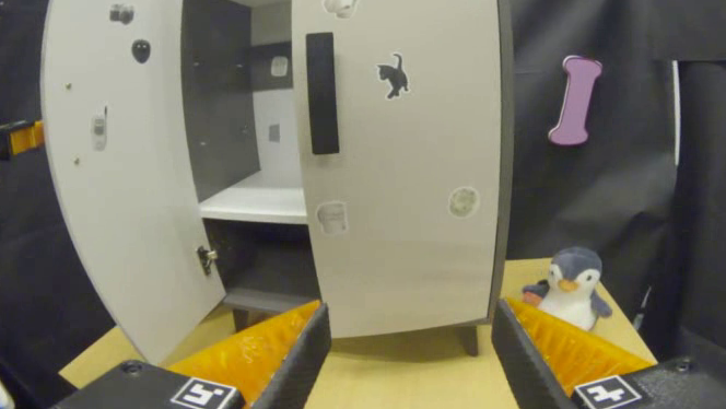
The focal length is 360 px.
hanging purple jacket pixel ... no hanging purple jacket in view
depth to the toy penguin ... 52.0 cm
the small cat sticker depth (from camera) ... 38.9 cm
